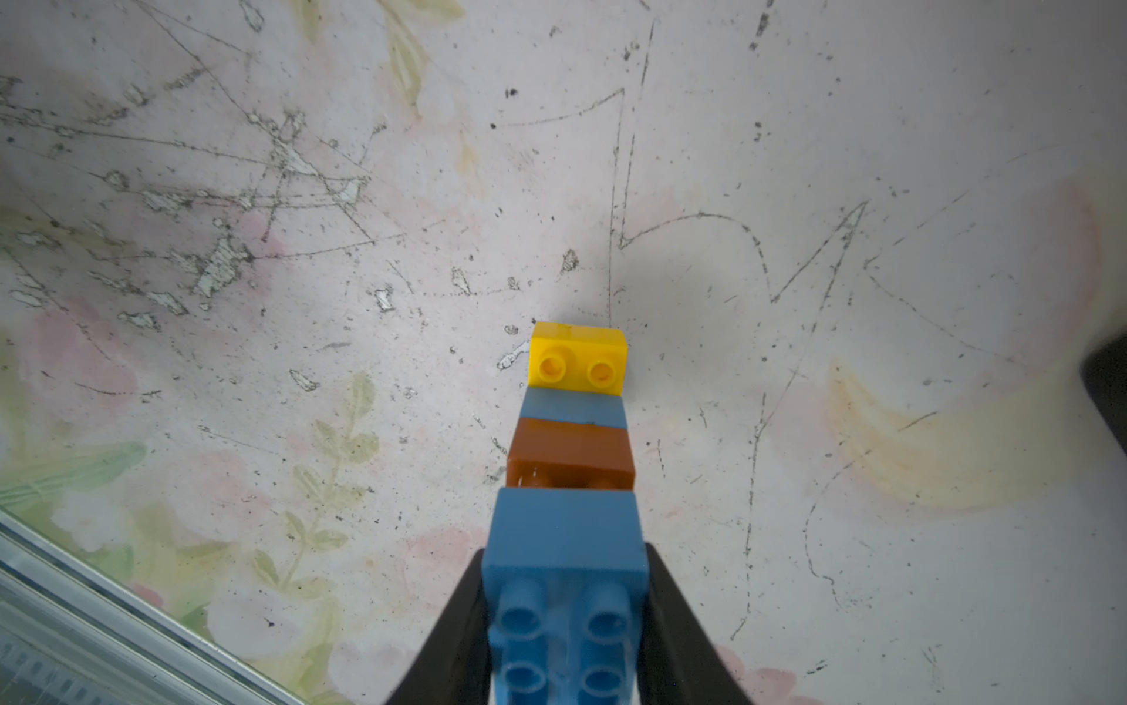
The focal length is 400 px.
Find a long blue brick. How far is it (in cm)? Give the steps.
Location: (553, 405)
Edge pixels: (524, 401), (624, 412)
Apparent span = sqrt((624 - 524)**2 + (412 - 401)**2) = 101 px
True span ~ 3.1 cm
Distance = focal length * true span / apparent span = 400 * 3.1 / 101 = 12.3 cm
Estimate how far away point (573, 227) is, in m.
0.172
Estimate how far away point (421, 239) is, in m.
0.177
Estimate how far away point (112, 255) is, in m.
0.187
